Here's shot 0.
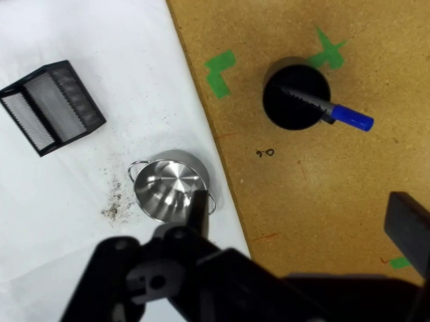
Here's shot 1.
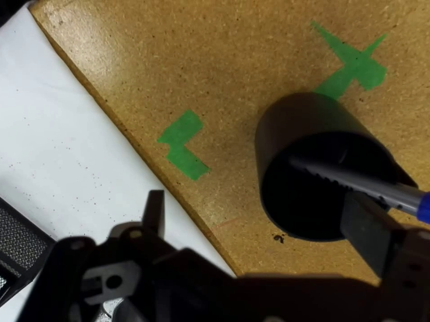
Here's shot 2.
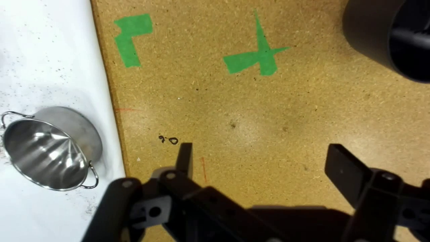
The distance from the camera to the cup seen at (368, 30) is 0.217 m.
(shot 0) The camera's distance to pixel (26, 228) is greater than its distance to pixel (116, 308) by 0.597 m.
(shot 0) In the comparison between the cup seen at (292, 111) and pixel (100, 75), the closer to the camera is the cup seen at (292, 111).
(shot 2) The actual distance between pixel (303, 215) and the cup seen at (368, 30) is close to 0.198 m.
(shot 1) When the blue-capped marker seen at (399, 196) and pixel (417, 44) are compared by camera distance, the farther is pixel (417, 44).
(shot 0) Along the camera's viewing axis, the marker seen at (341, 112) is 0.374 m out.
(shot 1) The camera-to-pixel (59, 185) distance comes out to 0.355 m.
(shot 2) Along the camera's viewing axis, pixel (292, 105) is 0.333 m out.
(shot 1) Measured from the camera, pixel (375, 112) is 0.308 m away.
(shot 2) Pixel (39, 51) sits 0.334 m from the camera.
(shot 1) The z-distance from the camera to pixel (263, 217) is 0.368 m.
